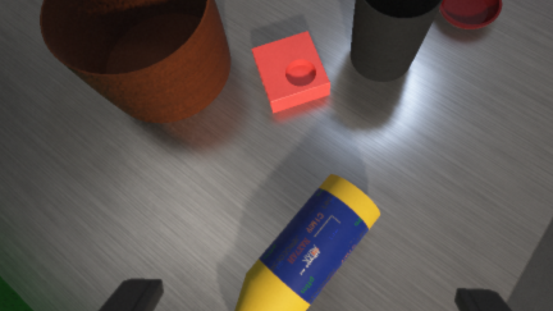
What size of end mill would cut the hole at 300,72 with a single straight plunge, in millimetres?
29 millimeters
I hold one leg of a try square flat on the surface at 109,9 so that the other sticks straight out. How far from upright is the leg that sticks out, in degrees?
88 deg
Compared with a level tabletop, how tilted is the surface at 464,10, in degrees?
0 deg
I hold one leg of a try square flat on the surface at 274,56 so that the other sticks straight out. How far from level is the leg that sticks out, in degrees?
90 deg
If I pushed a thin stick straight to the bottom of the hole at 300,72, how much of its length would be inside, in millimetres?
9 millimeters
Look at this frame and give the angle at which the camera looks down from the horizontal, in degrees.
70 deg
